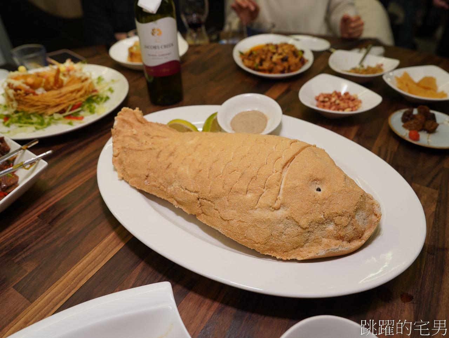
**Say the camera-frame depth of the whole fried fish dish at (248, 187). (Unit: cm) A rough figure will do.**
Roughly 49 cm from the viewpoint.

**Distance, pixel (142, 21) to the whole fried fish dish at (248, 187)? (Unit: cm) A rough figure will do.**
Looks like 41 cm.

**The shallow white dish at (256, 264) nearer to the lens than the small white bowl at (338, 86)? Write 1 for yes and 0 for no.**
1

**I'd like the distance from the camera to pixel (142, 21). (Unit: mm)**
Maybe 701 mm.

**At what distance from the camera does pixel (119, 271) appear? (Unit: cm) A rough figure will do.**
50 cm or so.

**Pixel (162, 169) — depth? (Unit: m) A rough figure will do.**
I'd say 0.55 m.

